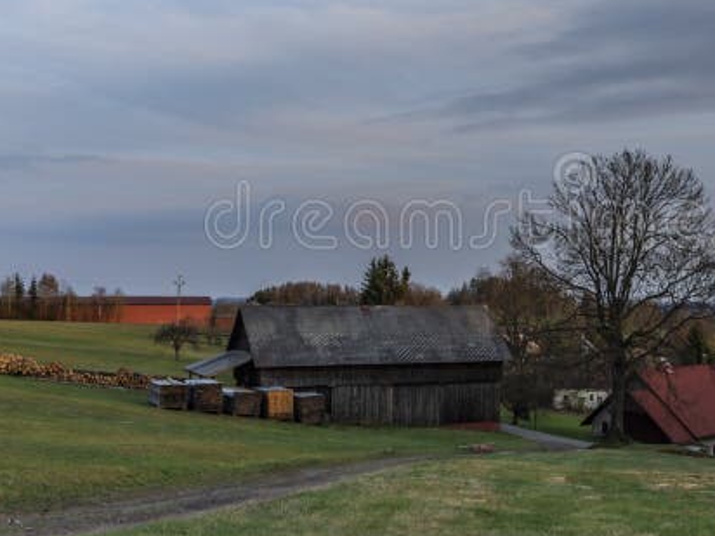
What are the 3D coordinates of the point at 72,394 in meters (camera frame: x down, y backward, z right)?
(6.27, -45.95, -14.16)

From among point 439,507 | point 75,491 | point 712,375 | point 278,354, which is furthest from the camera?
point 712,375

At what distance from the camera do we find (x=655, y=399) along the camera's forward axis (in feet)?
195

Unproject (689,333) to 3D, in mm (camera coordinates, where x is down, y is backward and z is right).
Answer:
(3832, -47255, 18967)

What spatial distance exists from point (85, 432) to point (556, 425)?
49.1m

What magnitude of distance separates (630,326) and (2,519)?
32451 mm

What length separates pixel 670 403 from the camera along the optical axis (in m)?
59.4

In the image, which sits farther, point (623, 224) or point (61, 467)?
point (623, 224)

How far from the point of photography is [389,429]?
1869 inches

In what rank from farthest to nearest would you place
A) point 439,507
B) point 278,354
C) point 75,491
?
point 278,354
point 75,491
point 439,507

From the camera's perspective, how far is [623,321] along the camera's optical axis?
1567 inches

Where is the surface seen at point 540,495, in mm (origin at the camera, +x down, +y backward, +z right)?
(4815, -18200, 3912)

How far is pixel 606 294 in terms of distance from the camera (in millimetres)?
39783

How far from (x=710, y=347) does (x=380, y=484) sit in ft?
207

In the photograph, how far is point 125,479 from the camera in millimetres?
22736

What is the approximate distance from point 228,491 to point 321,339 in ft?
93.8

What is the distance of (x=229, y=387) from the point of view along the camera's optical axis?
48897 mm

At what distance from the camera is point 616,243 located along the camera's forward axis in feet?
129

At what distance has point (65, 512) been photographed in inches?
731

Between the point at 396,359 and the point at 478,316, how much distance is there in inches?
286

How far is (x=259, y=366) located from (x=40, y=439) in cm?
2093

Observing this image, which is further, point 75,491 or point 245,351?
point 245,351

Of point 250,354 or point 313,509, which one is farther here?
point 250,354
